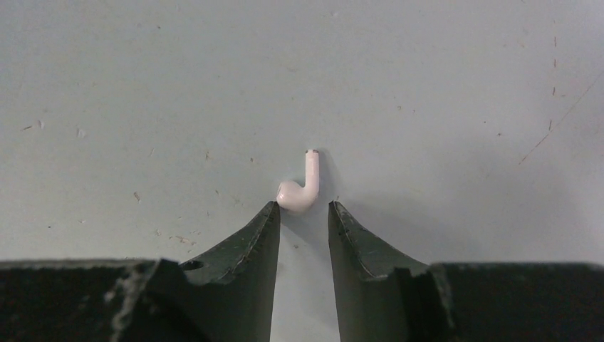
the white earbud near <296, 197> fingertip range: 0.6 centimeters
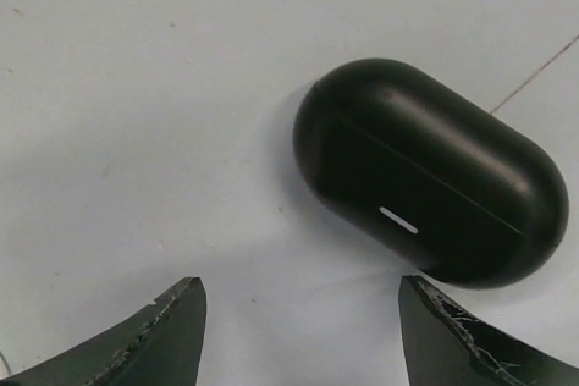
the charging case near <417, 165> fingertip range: 5.3 centimeters
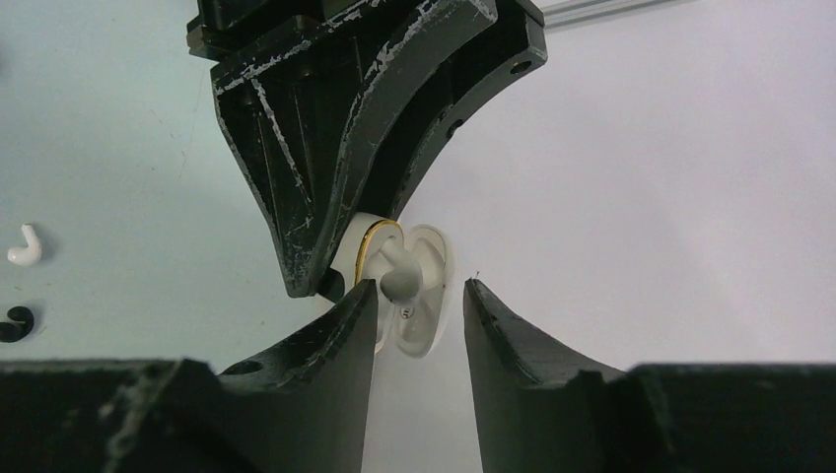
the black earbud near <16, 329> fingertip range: 34.9 centimeters
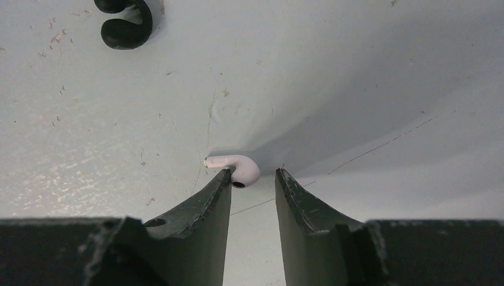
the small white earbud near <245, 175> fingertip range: 0.5 centimeters
